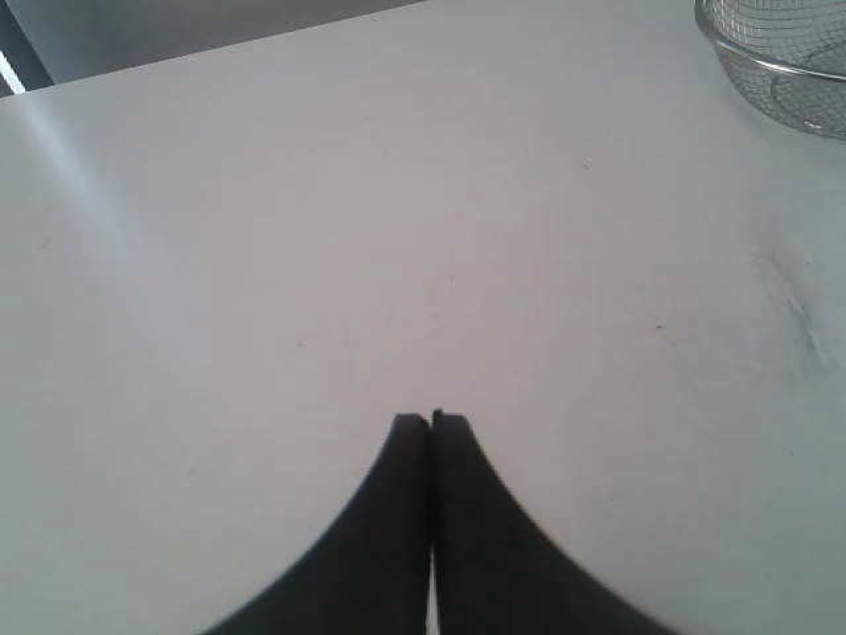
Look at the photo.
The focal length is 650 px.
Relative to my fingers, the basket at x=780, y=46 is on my right.
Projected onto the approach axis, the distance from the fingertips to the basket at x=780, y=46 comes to 35.5 cm.
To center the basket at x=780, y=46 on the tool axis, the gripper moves 23.2 cm right and 6.8 cm up.
